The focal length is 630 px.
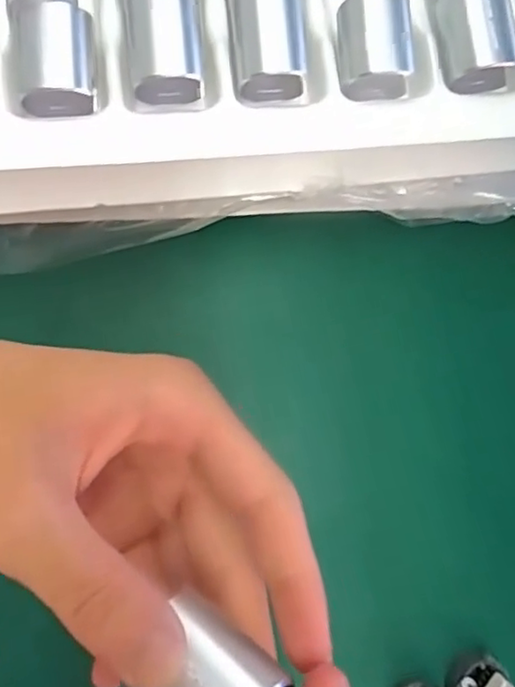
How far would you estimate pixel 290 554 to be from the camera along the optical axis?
0.616 feet

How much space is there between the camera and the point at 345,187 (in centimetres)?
27.9

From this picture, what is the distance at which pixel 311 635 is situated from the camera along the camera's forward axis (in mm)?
182

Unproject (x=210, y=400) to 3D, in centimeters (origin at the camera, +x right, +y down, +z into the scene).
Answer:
(-1.4, 1.6, 19.2)

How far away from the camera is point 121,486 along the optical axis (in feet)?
0.692

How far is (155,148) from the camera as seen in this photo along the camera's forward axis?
0.780ft

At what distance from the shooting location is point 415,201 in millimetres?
297

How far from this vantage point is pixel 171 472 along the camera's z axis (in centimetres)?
20.5

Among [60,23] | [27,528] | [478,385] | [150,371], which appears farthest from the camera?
[478,385]

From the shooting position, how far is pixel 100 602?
166 mm

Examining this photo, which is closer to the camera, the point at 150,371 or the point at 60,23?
the point at 150,371

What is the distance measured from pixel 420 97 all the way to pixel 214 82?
0.085 metres

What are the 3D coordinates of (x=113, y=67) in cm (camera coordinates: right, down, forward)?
(-5.8, -11.1, 23.8)

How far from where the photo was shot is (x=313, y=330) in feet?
1.250

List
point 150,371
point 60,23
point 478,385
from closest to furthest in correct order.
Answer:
point 150,371 → point 60,23 → point 478,385

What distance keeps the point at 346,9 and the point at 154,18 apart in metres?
0.080

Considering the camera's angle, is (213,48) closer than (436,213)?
Yes

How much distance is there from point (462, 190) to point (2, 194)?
207mm

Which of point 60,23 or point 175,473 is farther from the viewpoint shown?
point 60,23

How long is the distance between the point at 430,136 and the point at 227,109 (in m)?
0.083

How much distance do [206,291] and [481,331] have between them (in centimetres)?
16.0

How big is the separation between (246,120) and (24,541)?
0.555ft

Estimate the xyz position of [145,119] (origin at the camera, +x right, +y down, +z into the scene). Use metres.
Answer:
(-0.044, -0.089, 0.239)
